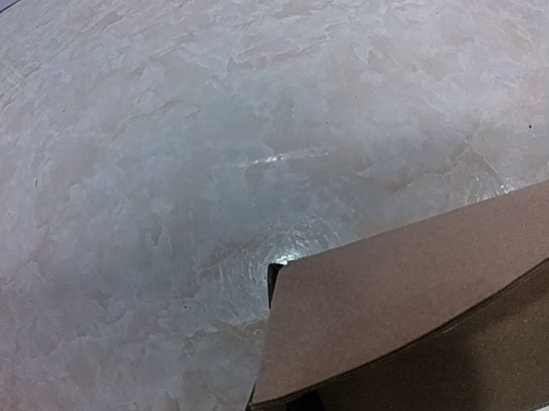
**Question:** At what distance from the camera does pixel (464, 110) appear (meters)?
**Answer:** About 0.223 m from the camera.

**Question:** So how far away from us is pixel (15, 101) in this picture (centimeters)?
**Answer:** I'd say 31.7 cm.

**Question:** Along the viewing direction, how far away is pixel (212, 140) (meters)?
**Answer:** I'd say 0.249 m.

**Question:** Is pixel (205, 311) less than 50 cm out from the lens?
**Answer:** yes

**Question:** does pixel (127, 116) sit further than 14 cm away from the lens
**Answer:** yes

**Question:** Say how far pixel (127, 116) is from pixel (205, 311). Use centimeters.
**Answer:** Close to 16.8 cm.

